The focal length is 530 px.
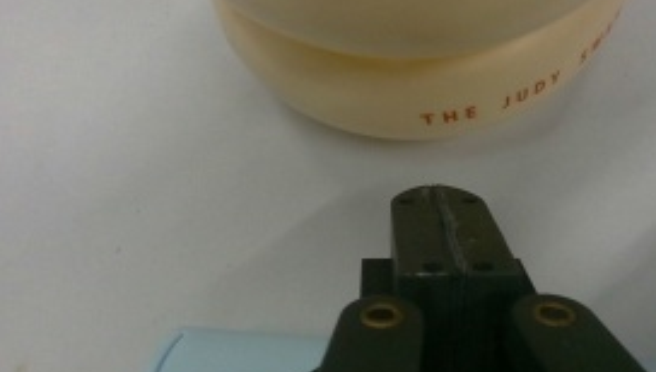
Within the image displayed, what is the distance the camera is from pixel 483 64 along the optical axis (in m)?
0.100

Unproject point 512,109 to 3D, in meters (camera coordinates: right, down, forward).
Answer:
(0.041, -0.017, 0.113)

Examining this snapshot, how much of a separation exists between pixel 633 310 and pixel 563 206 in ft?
0.093

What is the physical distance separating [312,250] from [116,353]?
0.168 feet

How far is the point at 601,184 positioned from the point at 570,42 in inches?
1.51

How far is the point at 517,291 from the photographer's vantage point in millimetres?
73

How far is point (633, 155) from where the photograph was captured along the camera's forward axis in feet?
0.403

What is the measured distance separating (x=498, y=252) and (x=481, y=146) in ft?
0.191

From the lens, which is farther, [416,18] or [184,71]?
[184,71]

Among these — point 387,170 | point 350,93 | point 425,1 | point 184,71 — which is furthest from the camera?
point 184,71

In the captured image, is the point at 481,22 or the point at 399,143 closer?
the point at 481,22

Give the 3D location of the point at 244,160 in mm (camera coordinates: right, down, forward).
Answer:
(-21, -7, 142)

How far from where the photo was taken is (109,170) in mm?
148

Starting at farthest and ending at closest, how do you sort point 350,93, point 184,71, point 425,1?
point 184,71
point 350,93
point 425,1

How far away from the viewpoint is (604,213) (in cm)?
11.9

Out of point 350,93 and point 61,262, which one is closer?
point 350,93

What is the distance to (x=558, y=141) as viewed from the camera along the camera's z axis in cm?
12.8

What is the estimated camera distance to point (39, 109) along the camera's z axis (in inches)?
6.30

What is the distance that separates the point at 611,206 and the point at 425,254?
0.067 metres

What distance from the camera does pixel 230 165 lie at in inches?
5.59

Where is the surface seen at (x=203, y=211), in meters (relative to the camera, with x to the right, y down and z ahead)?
(-0.031, 0.007, 0.138)

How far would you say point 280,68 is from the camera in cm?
11.8

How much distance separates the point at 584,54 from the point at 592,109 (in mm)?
24
